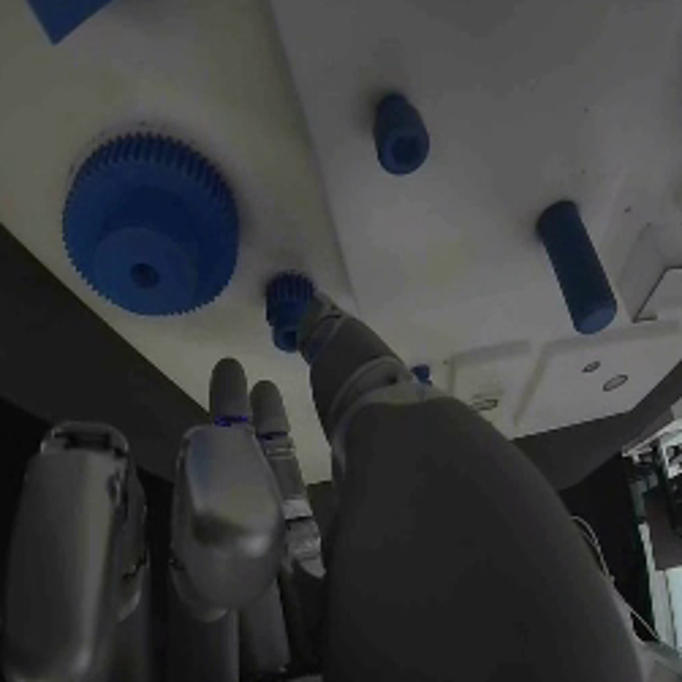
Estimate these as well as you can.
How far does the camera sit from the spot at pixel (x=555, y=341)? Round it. Roughly 21 centimeters.
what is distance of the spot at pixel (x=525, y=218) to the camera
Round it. Roughly 12 centimeters.
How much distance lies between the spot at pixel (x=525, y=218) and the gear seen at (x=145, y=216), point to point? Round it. Roughly 13 centimeters.
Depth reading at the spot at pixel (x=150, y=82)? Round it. Roughly 9 centimeters.
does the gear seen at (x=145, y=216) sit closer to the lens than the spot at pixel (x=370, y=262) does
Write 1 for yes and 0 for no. 1
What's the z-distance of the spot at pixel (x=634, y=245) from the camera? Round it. Roughly 15 centimeters.
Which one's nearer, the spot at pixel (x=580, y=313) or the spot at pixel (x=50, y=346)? The spot at pixel (x=580, y=313).
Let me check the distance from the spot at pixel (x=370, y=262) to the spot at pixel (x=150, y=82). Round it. Roughly 9 centimeters.
